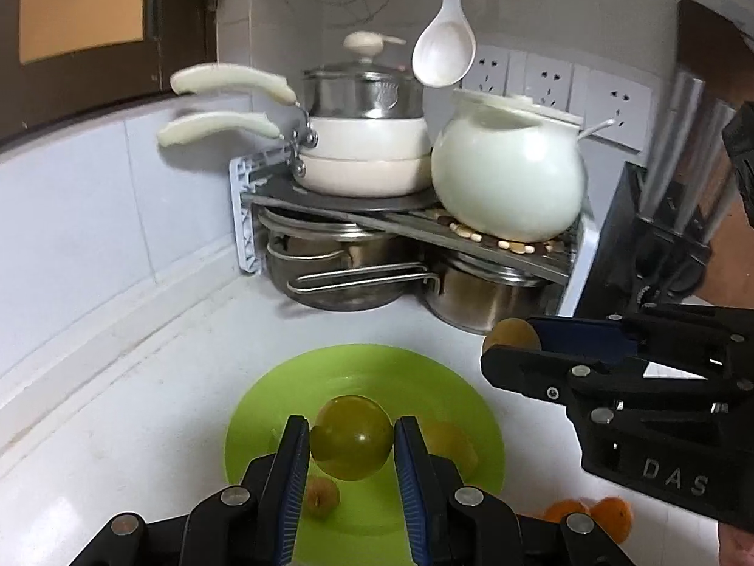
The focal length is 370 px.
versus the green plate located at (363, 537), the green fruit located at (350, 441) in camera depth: closer
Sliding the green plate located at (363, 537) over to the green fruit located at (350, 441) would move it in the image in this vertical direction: up.
